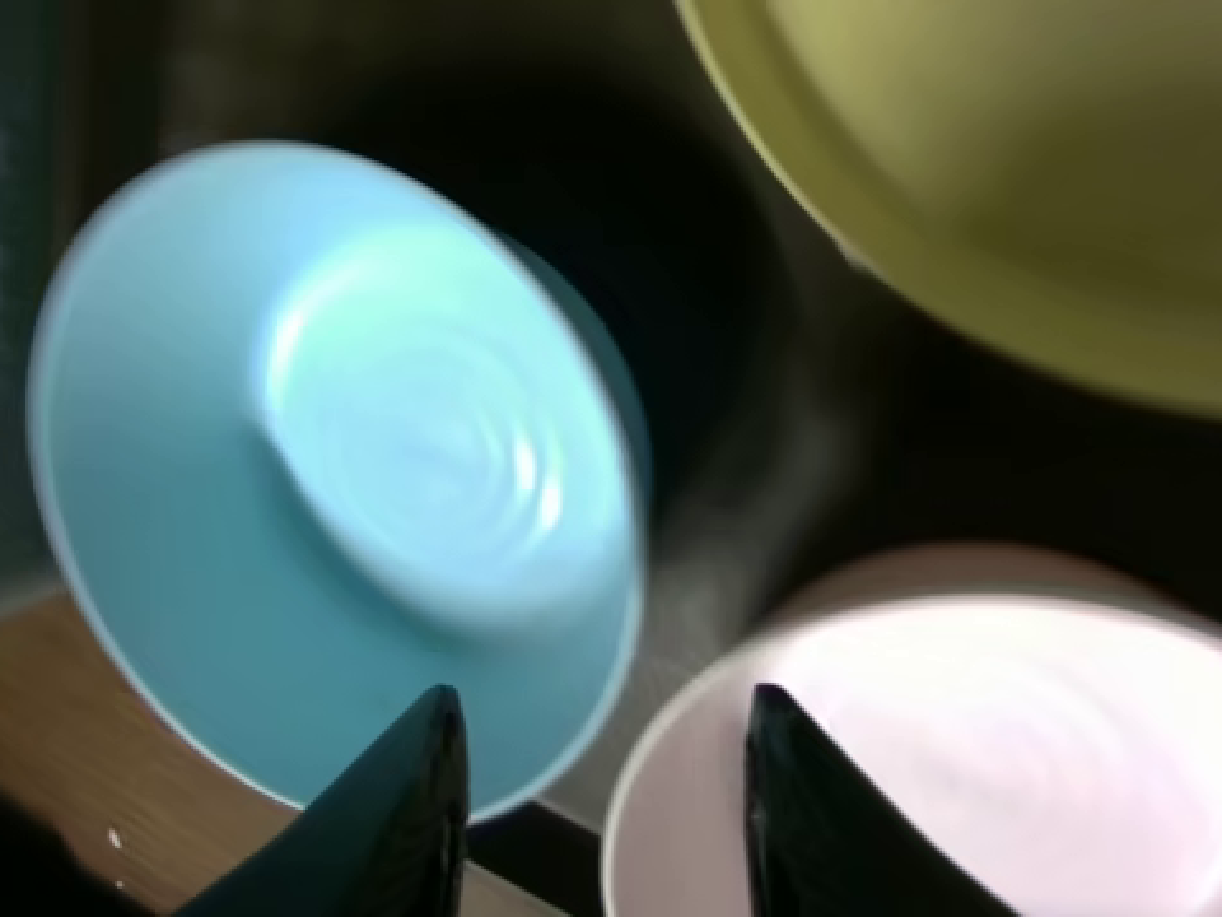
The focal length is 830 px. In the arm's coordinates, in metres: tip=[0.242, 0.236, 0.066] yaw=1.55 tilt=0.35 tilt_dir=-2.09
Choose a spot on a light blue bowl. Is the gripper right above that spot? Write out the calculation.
Light blue bowl: at (339, 444)
Where the gripper would land: (718, 531)
Gap right in the image ≈ -0.087 m
Gap up in the image ≈ 0.010 m
Image right, in the arm's axes = (cos(yaw), sin(yaw)) = (cos(1.55), sin(1.55)) = (0.021, 1.000)
Image up, in the arm's axes = (-sin(yaw), cos(yaw)) = (-1.000, 0.021)
Move = gap right × image right + gap up × image up = -0.087 × (0.021, 1.000) + 0.010 × (-1.000, 0.021) = (-0.012, -0.087) m
Goal = tip + move = (0.242, 0.236) + (-0.012, -0.087) = (0.230, 0.149) m
Length of the move = √((-0.012)² + (-0.087)²) = 0.088 m
Lined up (within 0.02 m)? 0.088 ≥ 0.02, so no
